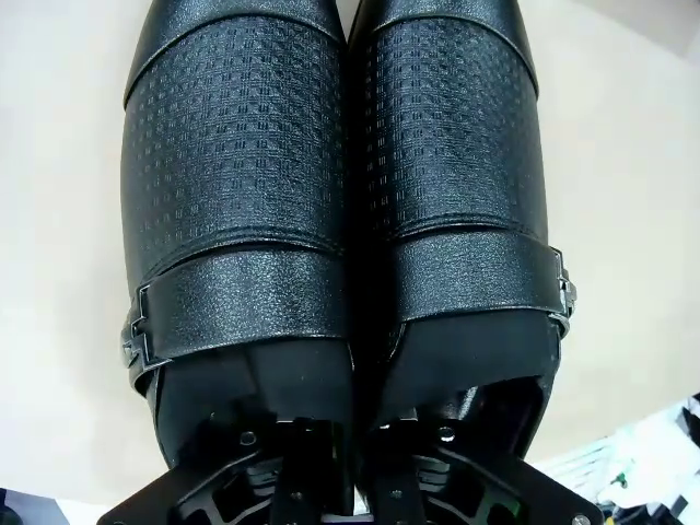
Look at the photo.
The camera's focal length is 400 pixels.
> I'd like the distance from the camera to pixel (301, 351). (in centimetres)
Depth: 9.4 centimetres.
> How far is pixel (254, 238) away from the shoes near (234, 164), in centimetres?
Straight line: 2.2 centimetres.
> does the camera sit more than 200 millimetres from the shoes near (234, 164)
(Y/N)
N
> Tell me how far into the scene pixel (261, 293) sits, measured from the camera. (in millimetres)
93 millimetres or so.
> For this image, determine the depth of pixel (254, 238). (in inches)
Roughly 3.8 inches.
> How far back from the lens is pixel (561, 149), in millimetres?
Its depth is about 193 millimetres.
